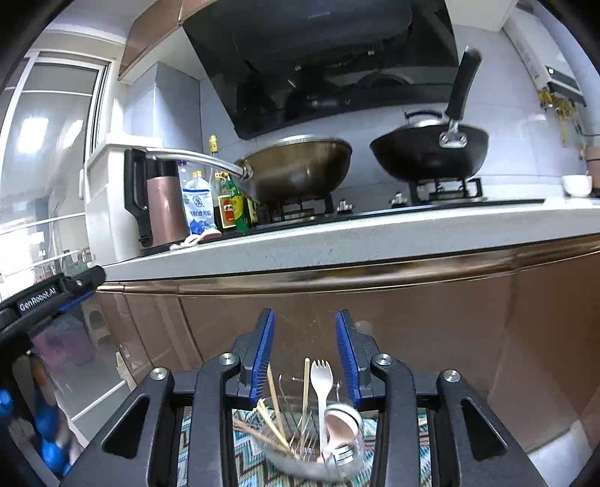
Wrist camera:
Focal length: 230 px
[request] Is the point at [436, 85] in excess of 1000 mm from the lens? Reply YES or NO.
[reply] NO
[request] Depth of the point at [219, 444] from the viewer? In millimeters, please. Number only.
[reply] 42
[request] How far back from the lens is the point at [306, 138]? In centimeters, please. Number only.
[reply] 41.9
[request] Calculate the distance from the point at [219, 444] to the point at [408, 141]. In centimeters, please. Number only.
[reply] 50.2
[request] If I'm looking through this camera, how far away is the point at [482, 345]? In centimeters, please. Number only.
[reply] 24.9
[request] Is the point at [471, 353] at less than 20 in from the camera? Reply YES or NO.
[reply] YES
